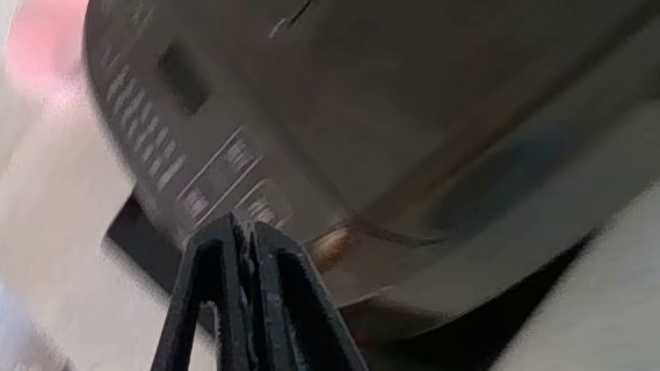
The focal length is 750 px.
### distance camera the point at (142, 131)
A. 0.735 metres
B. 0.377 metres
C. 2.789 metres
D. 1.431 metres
B

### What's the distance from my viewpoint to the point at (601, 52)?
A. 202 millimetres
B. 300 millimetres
B

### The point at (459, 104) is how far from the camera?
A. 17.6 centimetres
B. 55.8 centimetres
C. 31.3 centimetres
C

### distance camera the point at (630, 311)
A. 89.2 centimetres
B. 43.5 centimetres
B

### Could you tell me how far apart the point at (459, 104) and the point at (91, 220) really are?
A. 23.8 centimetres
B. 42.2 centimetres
B

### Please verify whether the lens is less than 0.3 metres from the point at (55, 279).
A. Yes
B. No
B

